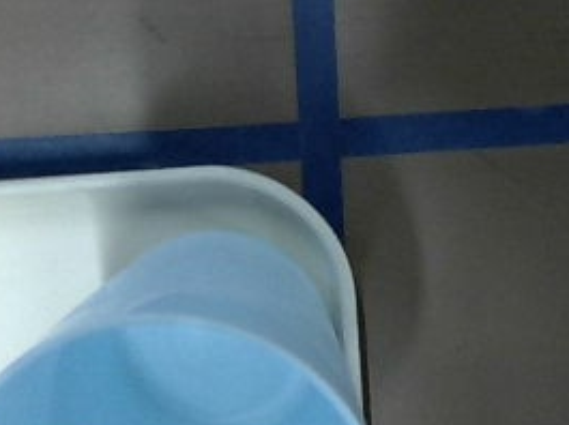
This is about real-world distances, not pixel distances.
Operator: distance between the point at [121, 132] and the point at [138, 56]?
Robot: 19 mm
Operator: Estimate the distance between the camera and the point at [179, 164].
Robot: 247 mm
Operator: Tell me if the point at [217, 155] is nearer to the camera than 390 mm.
Robot: yep
